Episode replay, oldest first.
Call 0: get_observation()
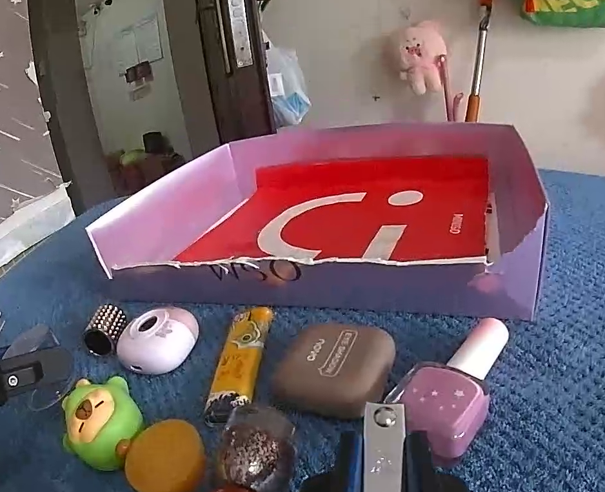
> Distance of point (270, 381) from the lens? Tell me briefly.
18.4 cm from the camera.
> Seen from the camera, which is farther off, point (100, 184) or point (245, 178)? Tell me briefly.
It would be point (100, 184).
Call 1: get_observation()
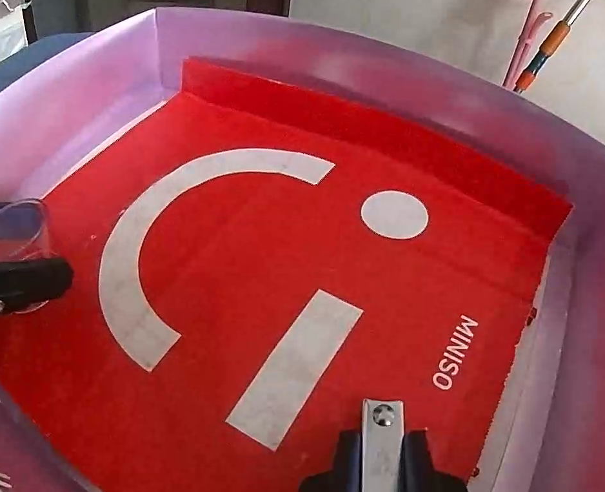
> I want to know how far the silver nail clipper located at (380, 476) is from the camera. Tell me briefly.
I'd estimate 9.2 cm.
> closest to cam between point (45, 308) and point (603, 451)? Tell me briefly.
Point (603, 451) is in front.
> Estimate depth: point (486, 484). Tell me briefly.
It's roughly 10.5 cm from the lens.
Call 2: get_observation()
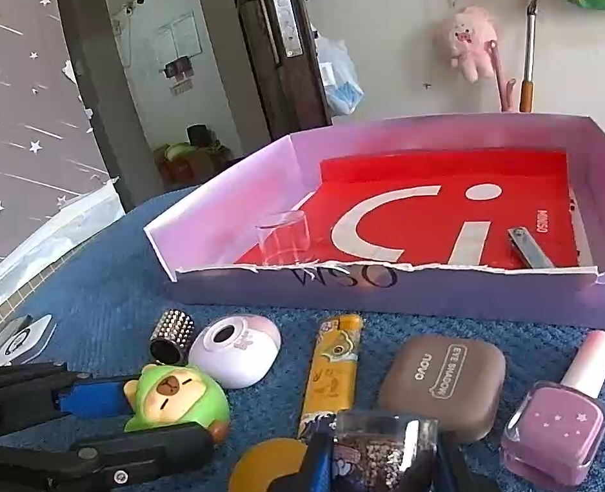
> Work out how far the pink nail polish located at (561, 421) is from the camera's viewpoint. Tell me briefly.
About 10.2 cm from the camera.
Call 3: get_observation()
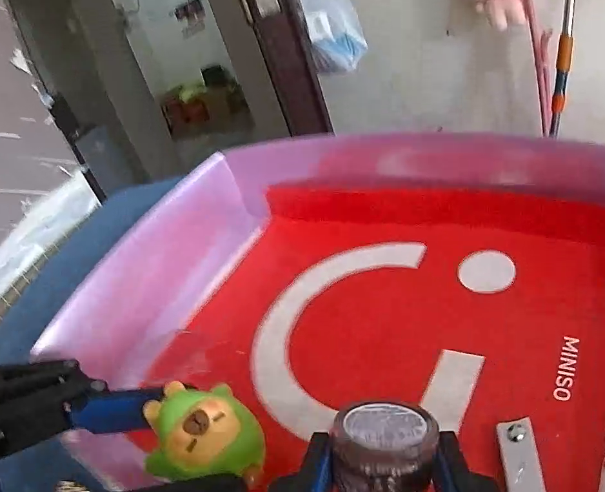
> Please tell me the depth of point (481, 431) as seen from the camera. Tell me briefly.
Depth: 13.3 cm.
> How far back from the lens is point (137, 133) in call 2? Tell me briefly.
About 224.3 cm from the camera.
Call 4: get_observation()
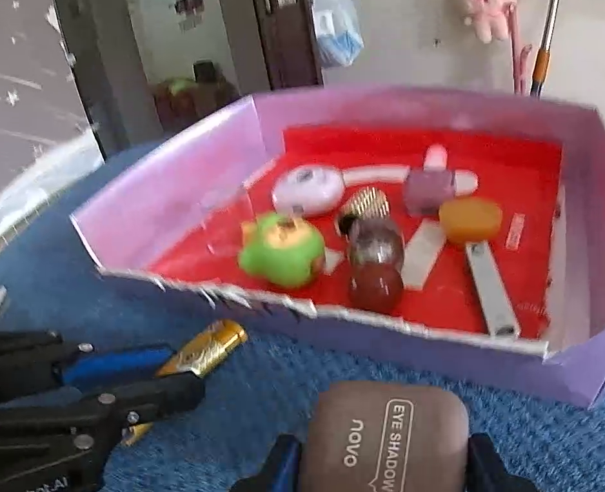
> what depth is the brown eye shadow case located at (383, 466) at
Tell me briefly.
Somewhere near 9.1 cm.
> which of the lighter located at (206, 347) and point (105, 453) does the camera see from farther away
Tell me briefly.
The lighter located at (206, 347), it's more distant.
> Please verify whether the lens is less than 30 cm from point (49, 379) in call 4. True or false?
true
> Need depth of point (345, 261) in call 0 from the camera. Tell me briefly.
That's 19.5 cm.
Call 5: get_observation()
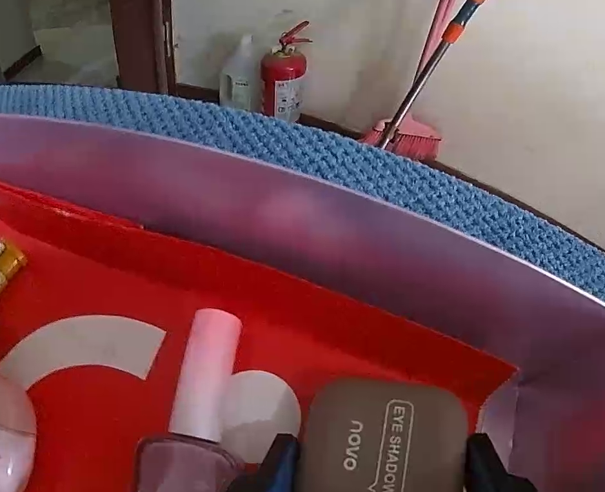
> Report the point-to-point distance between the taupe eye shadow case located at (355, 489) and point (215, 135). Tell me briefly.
About 17.8 cm apart.
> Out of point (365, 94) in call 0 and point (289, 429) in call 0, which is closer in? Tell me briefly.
Point (289, 429) in call 0 is in front.
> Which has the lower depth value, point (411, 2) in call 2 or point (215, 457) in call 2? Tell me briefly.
That's point (215, 457) in call 2.
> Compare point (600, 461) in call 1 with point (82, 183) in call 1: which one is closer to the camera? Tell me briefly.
Point (600, 461) in call 1.
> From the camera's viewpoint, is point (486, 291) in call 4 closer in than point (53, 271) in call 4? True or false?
true
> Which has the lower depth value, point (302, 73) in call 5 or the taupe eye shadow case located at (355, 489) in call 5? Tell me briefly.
It's the taupe eye shadow case located at (355, 489) in call 5.
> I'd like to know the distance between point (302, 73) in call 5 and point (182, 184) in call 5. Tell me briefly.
About 102.6 cm, straight-line.
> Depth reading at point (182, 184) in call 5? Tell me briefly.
Roughly 11.0 cm from the viewpoint.
